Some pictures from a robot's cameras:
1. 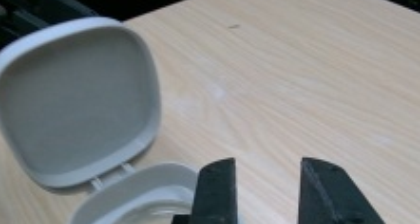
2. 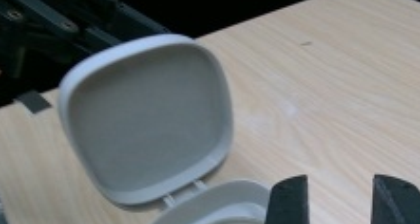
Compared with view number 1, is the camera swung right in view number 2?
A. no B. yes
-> A. no
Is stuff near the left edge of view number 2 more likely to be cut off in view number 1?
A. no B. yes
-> B. yes
